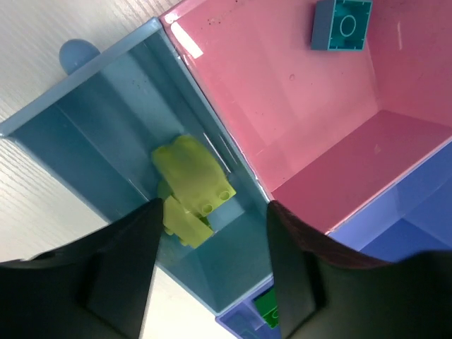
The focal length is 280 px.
Prompt: Is the teal brick positioned less than 350 millimetres from the arm's fingertips?
A. Yes
B. No
Response: A.

Prompt: how far is the medium-blue tray seen at (395, 240) away from the gripper tips
A. 282 millimetres
B. 140 millimetres
C. 69 millimetres
Response: A.

Prompt: How much space is there between your fingertips and the pink tray seen at (282, 106)?
A. 111 millimetres
B. 33 millimetres
C. 61 millimetres
D. 203 millimetres
Response: A.

Prompt: the depth at the light-blue tray seen at (92, 134)?
A. 95 millimetres
B. 336 millimetres
C. 179 millimetres
D. 50 millimetres
Response: C.

Prompt: The light-blue tray seen at (92, 134) - right of the hand or not?
A. No
B. Yes
Response: A.

